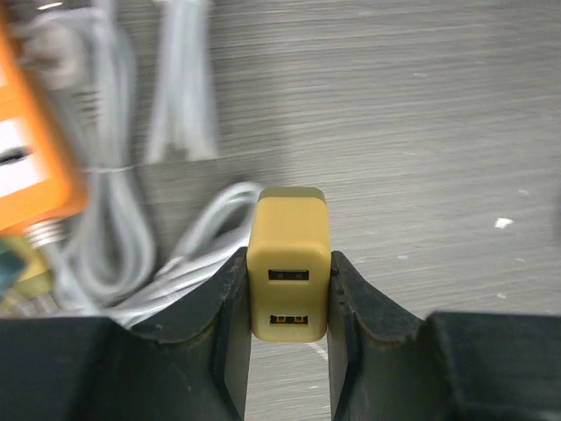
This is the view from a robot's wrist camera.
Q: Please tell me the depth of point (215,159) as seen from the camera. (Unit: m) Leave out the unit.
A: 0.255
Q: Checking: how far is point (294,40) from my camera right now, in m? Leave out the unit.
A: 0.242
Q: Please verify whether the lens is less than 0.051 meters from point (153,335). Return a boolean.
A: false
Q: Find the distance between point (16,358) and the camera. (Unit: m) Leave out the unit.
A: 0.033
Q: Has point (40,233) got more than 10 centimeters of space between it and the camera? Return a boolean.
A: true
